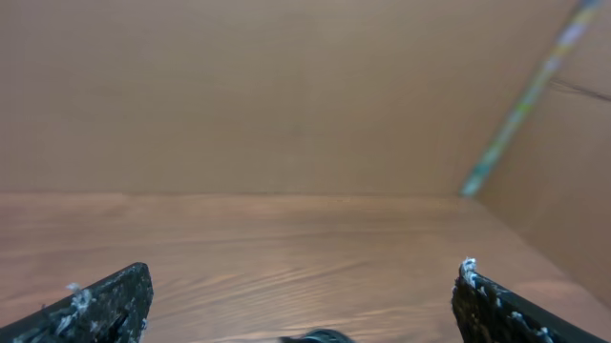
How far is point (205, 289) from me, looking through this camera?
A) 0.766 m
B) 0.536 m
B)
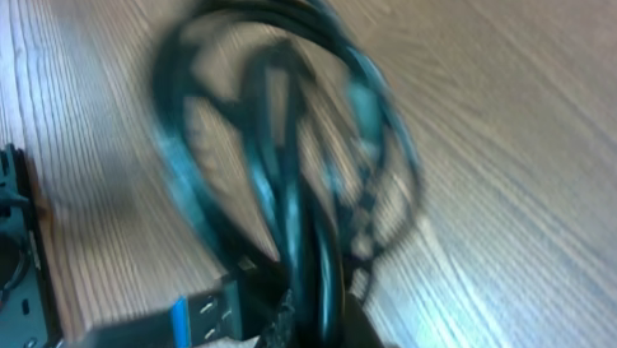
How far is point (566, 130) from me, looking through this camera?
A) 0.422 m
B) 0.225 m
A)
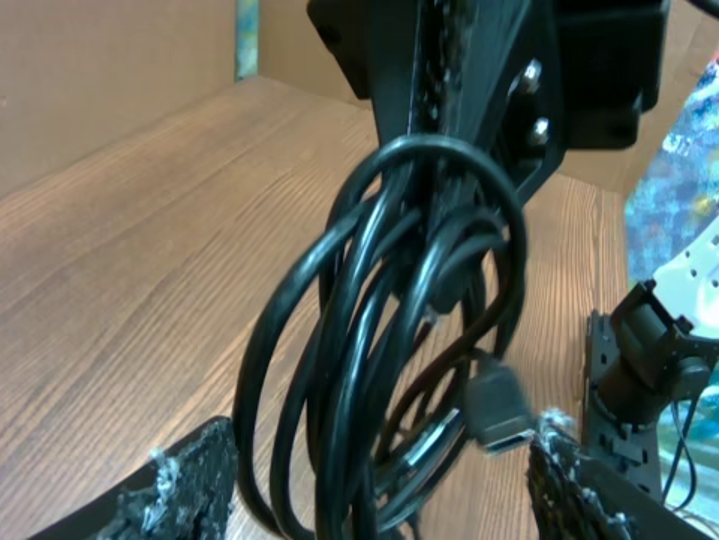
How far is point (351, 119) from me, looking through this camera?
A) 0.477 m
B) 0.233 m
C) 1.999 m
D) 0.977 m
D)
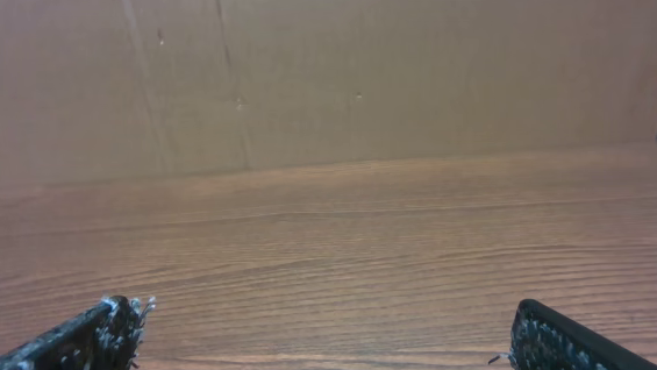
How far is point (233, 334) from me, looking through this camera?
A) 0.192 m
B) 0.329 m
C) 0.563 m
B)
